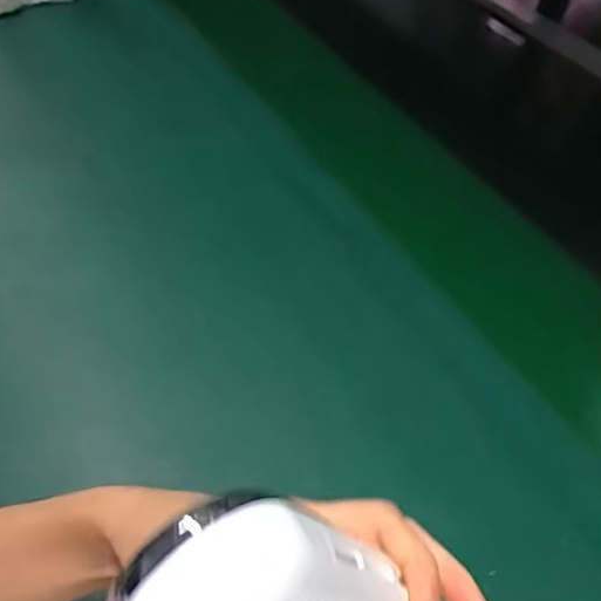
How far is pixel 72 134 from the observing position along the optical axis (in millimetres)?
618

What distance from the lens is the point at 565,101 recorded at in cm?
174.9

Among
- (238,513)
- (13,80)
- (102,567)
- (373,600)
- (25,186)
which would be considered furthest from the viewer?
(13,80)

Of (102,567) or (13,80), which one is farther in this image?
(13,80)

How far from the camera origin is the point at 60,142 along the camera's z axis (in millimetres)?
607

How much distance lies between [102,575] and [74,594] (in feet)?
0.061

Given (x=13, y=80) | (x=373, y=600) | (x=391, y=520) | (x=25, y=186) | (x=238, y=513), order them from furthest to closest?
(x=13, y=80) → (x=25, y=186) → (x=391, y=520) → (x=373, y=600) → (x=238, y=513)

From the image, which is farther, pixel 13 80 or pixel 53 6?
pixel 53 6

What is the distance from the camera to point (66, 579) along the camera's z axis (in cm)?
28.9

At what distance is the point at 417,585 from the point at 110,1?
2.487 ft

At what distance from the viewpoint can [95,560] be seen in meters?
0.285

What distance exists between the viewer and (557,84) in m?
1.708

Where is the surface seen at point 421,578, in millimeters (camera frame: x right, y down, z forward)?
(40, 91, 223)

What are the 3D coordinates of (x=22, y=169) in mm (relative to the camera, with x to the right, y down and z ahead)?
(-241, -114, 587)

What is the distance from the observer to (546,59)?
5.409ft

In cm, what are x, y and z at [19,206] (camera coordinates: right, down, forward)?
(-23.0, -7.7, 55.3)

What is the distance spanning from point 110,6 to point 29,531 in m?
0.664

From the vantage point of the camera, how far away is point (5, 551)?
29.3 cm

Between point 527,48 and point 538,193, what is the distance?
498mm

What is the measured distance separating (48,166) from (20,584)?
38.9 cm

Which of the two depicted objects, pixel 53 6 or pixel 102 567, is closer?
pixel 102 567

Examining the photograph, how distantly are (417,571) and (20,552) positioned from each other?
0.572 ft

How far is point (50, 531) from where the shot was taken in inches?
11.30
